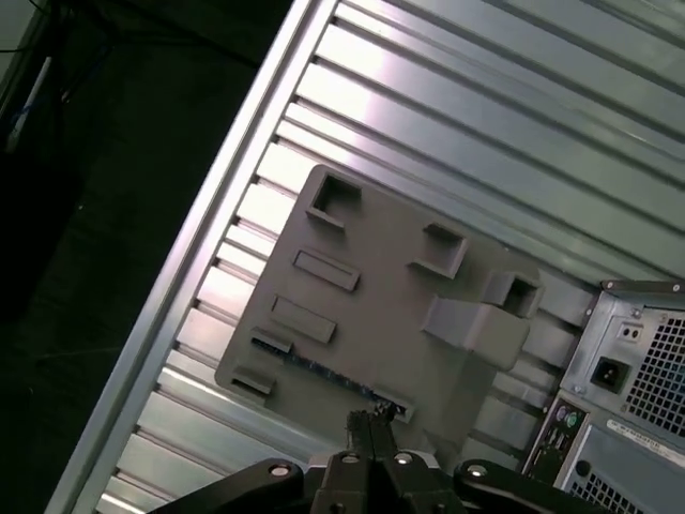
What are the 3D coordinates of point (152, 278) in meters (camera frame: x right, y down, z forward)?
(-0.510, 0.046, 1.131)

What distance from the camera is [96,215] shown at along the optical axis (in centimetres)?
113.8

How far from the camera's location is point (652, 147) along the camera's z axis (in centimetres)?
37.7

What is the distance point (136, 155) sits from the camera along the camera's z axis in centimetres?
114.4

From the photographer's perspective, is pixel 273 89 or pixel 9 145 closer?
pixel 273 89

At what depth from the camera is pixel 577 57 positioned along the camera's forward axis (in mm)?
378

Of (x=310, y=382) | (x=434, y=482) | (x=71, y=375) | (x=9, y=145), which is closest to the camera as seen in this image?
(x=434, y=482)

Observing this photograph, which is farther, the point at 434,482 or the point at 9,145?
the point at 9,145

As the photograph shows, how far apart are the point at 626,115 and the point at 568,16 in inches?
4.06

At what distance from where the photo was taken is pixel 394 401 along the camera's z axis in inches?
13.42

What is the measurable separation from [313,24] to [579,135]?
0.848 ft

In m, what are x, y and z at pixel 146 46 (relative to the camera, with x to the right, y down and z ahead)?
(-0.543, -0.594, 1.158)

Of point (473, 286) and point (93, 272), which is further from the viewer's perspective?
point (93, 272)

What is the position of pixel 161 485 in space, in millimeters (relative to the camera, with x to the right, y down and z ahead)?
(-155, 191, 358)

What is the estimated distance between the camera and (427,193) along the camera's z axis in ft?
1.218

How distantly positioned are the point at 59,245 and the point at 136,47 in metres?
0.583

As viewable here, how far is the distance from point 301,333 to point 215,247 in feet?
0.344

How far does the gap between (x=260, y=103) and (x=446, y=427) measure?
32.4 centimetres

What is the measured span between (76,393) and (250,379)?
1.049 m

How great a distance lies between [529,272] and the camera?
368 millimetres

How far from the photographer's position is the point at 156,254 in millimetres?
1133

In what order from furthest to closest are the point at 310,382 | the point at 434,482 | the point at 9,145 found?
the point at 9,145 > the point at 310,382 > the point at 434,482

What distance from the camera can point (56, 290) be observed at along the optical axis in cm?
112.9
